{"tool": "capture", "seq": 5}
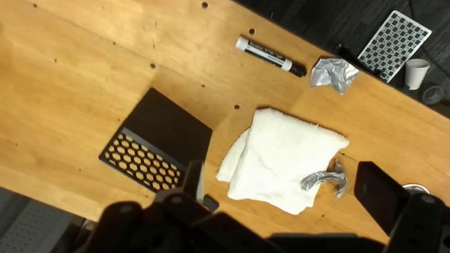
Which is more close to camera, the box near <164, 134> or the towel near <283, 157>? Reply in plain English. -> The box is nearer.
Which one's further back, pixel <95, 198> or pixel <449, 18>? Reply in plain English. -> Pixel <449, 18> is further.
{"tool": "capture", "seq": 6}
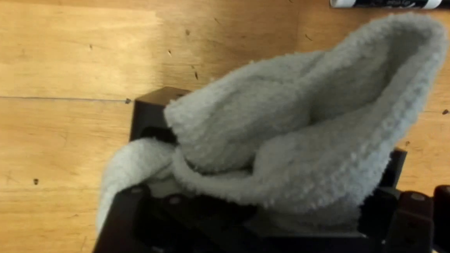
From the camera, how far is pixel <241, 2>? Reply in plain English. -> 0.246 meters.
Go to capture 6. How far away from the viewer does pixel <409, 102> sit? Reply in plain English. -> I'd estimate 0.092 meters.
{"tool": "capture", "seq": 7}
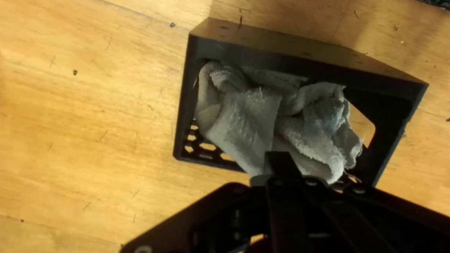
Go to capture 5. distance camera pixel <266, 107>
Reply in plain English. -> The camera is 0.498 meters from pixel <266, 107>.
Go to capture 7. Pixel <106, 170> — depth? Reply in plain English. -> Its depth is about 0.343 meters.
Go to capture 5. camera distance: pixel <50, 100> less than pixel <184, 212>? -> Nope.
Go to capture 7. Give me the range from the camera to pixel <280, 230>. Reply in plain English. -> Close to 0.084 meters.
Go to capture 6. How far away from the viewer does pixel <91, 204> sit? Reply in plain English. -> Close to 0.269 meters.
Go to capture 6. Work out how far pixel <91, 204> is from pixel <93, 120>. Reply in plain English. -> Straight line: 0.081 meters.
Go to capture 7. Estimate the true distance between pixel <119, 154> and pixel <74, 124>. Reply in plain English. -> ~0.058 meters
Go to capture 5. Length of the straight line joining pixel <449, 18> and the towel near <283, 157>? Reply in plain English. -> approx 1.171 meters
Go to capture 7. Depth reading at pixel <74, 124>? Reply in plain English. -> Roughly 0.318 meters.
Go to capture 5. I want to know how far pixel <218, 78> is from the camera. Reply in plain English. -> Roughly 0.479 meters from the viewpoint.
